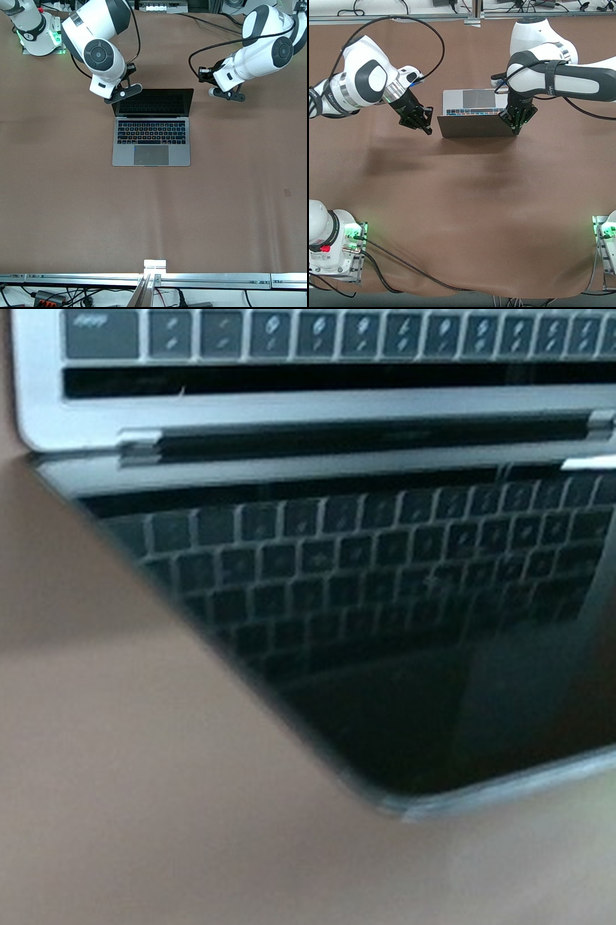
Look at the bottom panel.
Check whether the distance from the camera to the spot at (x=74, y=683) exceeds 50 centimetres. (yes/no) no
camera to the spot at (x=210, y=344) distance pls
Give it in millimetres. 307 millimetres, roughly.
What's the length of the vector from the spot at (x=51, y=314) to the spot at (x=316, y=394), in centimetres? Roughly 10.3 centimetres.
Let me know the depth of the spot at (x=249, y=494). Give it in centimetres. It's about 27.9 centimetres away.
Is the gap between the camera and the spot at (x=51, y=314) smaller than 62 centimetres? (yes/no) yes
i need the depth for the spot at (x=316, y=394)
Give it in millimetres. About 335 millimetres.
